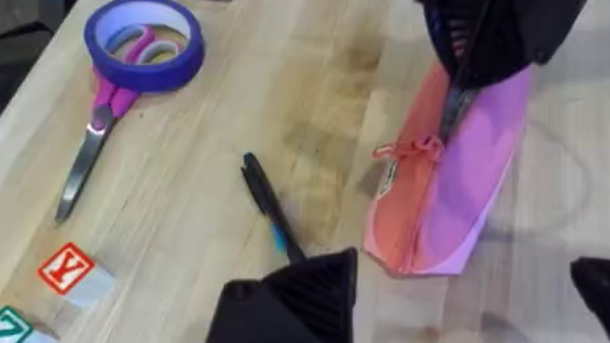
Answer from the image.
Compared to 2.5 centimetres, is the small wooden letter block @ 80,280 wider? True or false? true
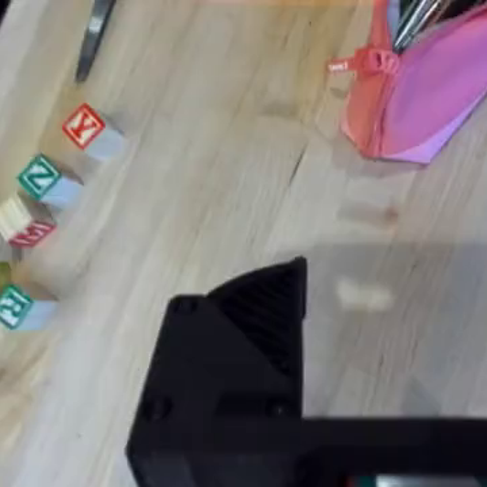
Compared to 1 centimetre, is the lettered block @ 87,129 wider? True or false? true
